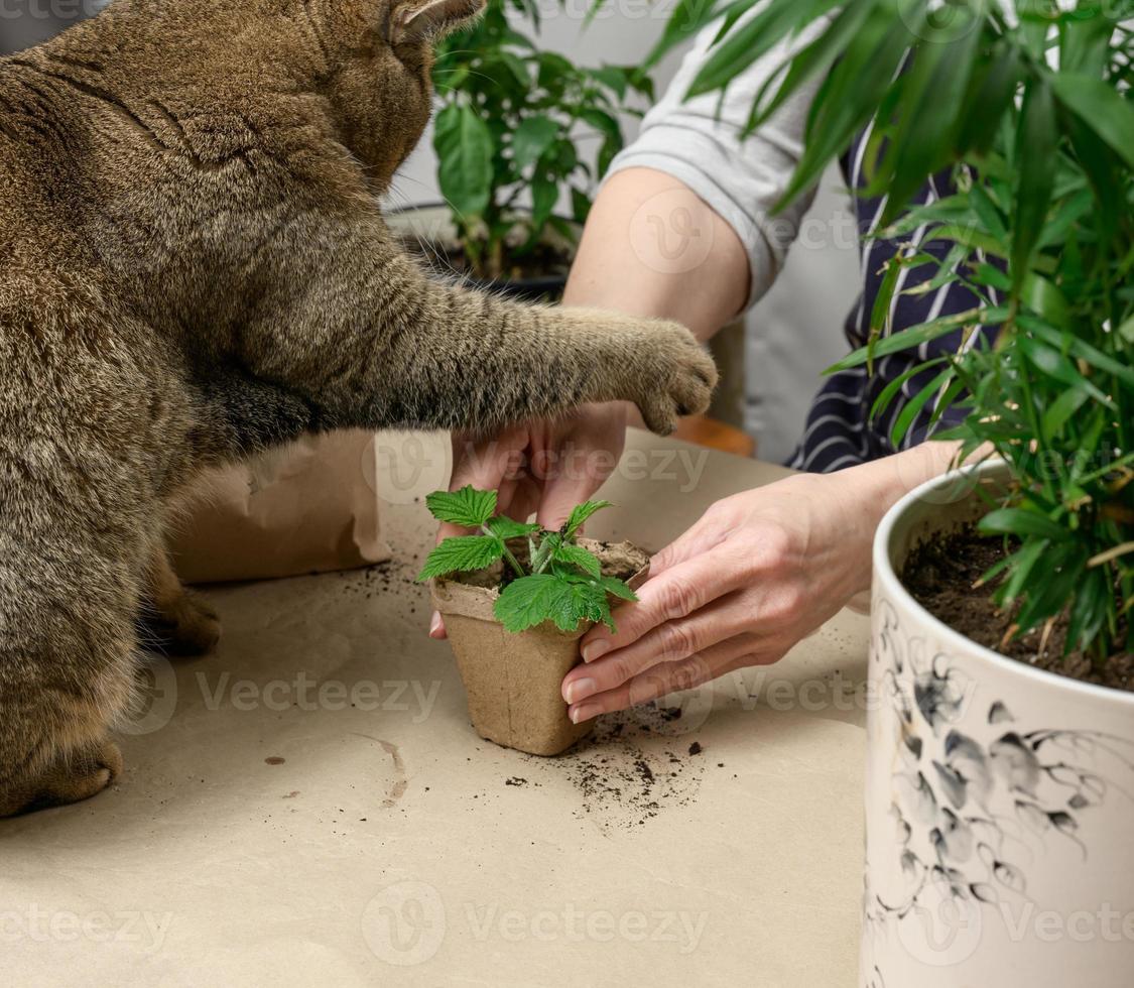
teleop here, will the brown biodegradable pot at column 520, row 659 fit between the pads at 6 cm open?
no
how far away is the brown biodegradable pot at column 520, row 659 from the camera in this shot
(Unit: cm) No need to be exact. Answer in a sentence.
Its depth is about 73 cm.
